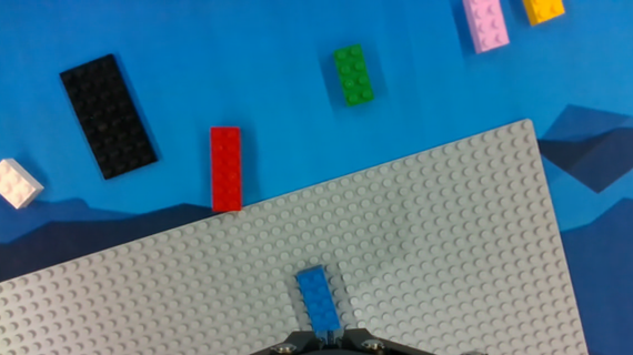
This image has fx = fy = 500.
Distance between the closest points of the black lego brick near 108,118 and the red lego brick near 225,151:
3.3 cm
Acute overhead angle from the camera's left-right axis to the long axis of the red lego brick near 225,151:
90 deg
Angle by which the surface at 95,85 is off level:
1 deg
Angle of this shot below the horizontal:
85 deg
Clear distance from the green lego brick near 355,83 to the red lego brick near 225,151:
6.2 cm
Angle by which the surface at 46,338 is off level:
2 deg
